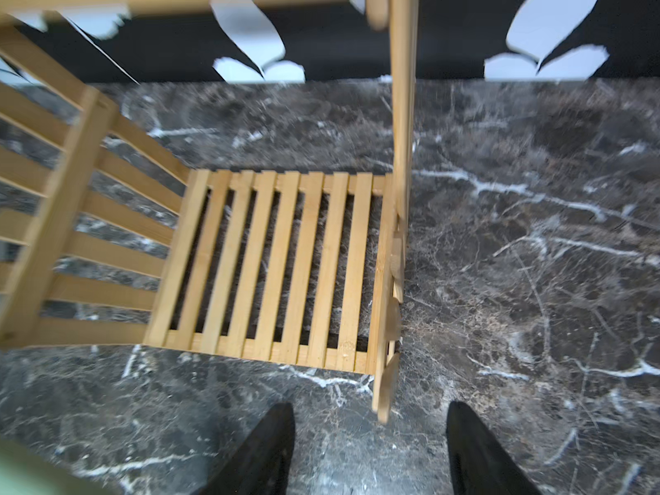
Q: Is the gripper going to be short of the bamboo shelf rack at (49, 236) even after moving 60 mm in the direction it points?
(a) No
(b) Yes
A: b
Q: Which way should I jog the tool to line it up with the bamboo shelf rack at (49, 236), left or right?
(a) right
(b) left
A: b
